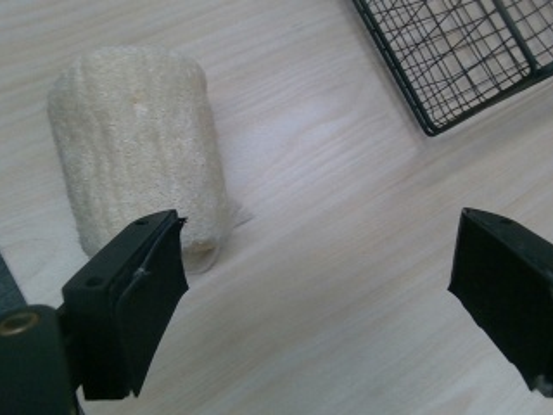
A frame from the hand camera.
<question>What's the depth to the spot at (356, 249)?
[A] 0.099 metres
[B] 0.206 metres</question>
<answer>[B]</answer>
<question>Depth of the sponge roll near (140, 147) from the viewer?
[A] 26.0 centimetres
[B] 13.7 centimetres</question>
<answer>[B]</answer>
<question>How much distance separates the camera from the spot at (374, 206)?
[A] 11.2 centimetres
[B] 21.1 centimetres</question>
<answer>[B]</answer>
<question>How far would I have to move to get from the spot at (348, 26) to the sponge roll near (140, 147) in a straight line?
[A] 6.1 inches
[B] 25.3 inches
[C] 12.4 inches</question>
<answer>[A]</answer>
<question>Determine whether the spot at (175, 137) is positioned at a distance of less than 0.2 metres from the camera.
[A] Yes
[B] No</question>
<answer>[A]</answer>
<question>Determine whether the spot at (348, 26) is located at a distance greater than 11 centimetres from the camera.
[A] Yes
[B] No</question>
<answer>[A]</answer>
